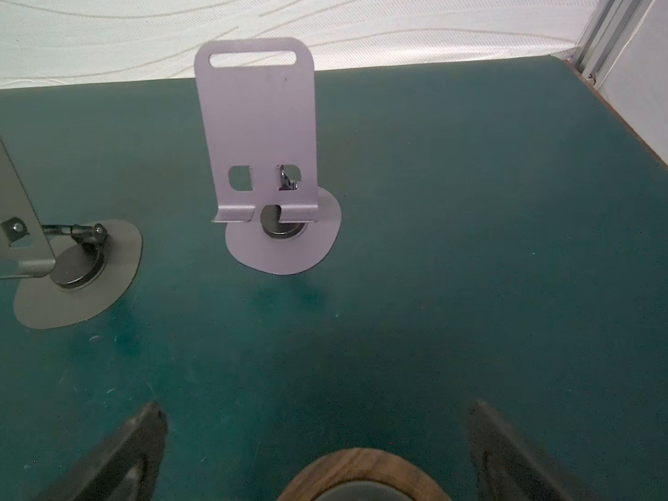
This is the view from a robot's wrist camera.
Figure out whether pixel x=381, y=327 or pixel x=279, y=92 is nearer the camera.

Should be pixel x=279, y=92.

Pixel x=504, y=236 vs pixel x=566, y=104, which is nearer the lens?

Pixel x=504, y=236, I think.

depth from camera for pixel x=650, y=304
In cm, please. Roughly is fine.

Approximately 19 cm.

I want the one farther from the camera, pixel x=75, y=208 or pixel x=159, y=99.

Pixel x=159, y=99 is further.

